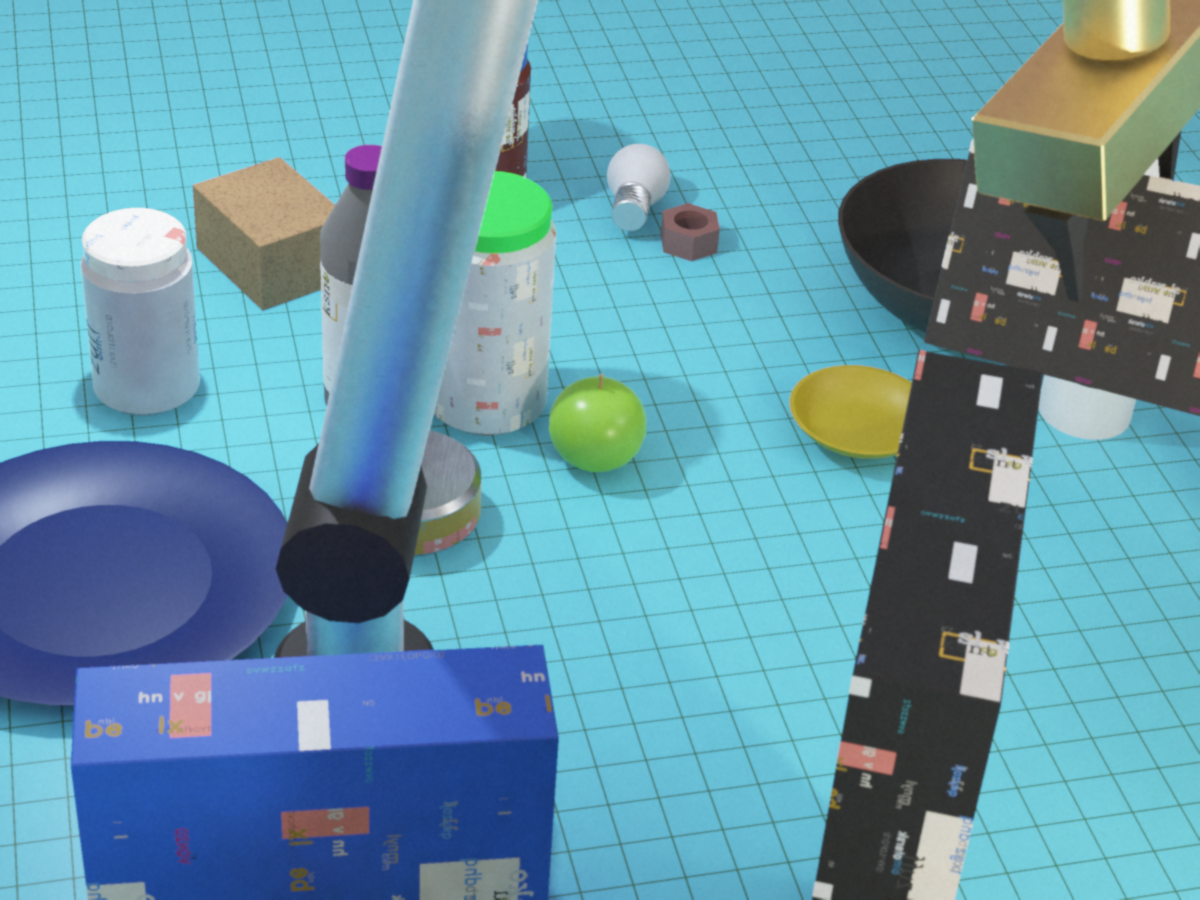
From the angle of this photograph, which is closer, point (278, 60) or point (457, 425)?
point (457, 425)

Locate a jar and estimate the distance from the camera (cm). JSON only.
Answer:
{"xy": [140, 311], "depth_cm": 134.5}

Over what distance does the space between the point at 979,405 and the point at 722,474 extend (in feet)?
1.627

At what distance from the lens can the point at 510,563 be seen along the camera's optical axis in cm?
131.4

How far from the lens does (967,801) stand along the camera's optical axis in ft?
2.629

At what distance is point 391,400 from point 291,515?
0.101 m

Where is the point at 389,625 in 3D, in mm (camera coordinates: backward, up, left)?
(-1158, -91, 109)

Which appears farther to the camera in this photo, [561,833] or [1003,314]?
[561,833]

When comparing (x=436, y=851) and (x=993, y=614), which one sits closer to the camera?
(x=993, y=614)

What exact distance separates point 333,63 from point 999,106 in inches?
36.88

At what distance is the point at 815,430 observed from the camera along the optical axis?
4.664 ft

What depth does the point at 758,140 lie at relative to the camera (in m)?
1.705

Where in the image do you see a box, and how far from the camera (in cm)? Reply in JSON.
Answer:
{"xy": [263, 230], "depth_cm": 147.6}

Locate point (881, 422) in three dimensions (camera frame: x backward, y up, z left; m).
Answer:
(-1.434, 0.018, -0.180)

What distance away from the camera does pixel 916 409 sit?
0.896m

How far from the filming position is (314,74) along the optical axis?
174.4 centimetres

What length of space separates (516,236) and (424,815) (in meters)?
0.424

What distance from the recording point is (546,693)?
1.005 meters

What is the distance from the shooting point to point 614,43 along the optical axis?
181.0 centimetres
